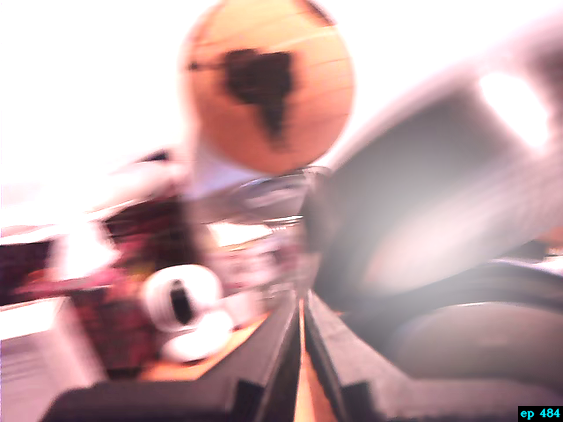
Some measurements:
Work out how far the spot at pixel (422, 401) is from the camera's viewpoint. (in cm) 5.3 centimeters
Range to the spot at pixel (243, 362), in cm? 8.6 centimeters
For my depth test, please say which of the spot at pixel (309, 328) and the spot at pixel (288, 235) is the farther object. the spot at pixel (288, 235)
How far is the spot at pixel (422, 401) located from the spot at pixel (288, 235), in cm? 57.9 centimeters
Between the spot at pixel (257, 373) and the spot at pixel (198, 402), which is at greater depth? the spot at pixel (257, 373)
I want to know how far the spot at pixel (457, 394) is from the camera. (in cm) 5.4 centimeters
